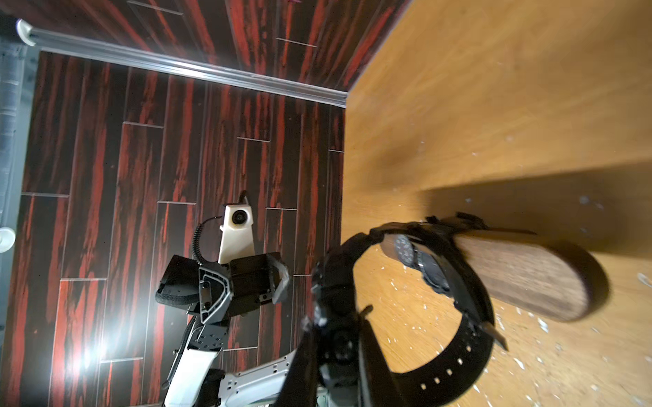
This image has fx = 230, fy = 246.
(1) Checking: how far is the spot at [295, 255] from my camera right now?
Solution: 0.879 meters
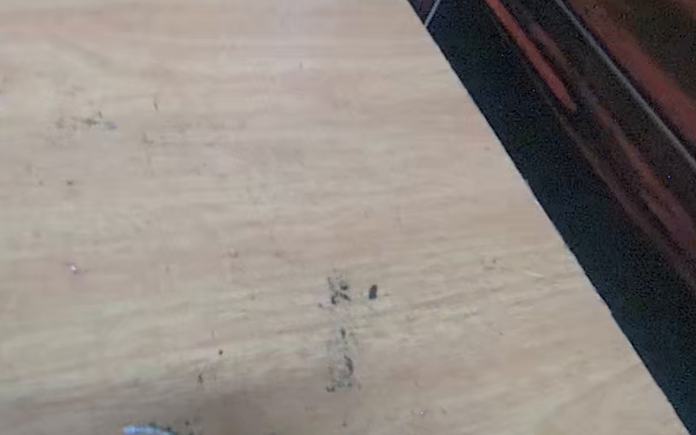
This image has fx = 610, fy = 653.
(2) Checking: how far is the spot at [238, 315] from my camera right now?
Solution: 0.198 meters
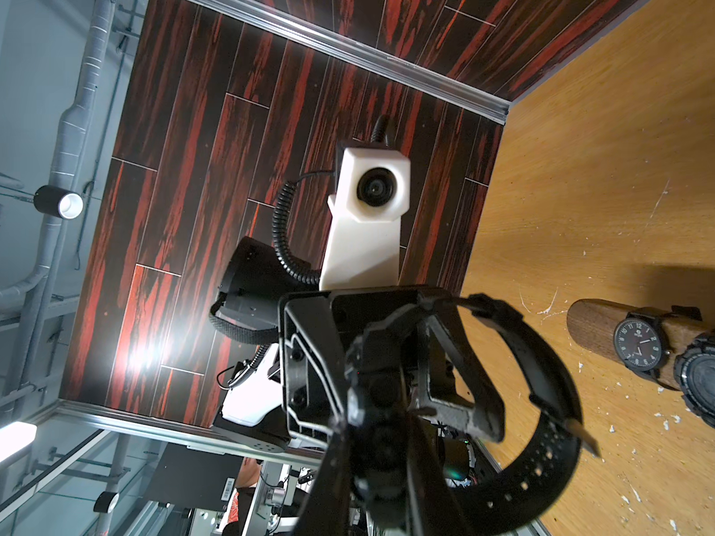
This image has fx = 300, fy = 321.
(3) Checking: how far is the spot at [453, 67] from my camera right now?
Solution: 0.737 meters
